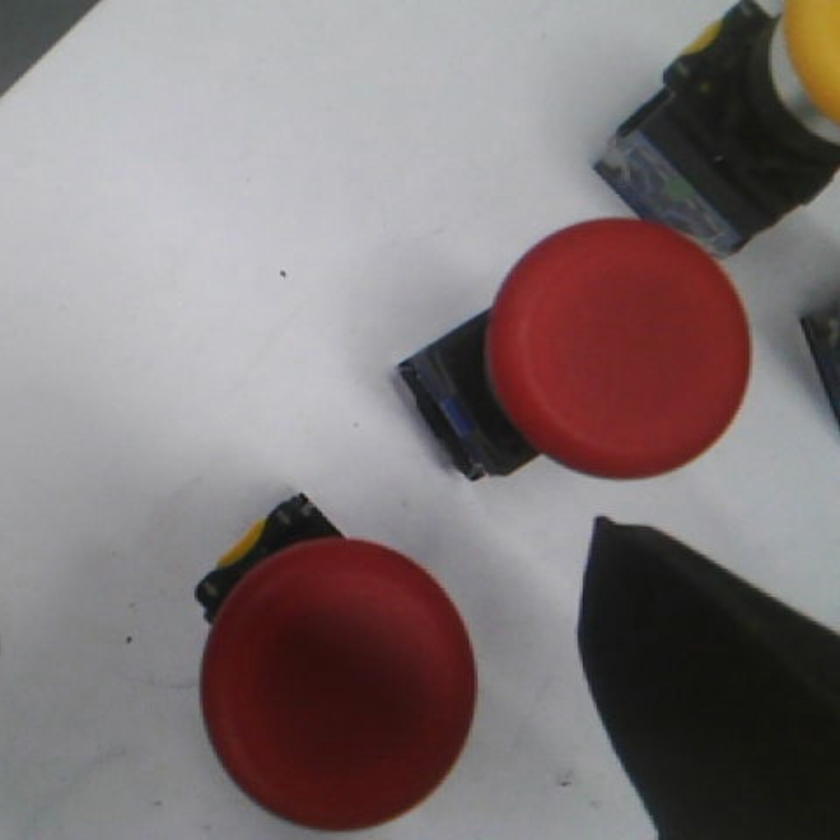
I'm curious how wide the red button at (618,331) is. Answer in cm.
around 3.8 cm
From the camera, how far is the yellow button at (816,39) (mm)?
around 132 mm
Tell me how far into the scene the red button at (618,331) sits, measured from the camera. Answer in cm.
around 12.5 cm
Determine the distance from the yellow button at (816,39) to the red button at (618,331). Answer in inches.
around 2.2 in
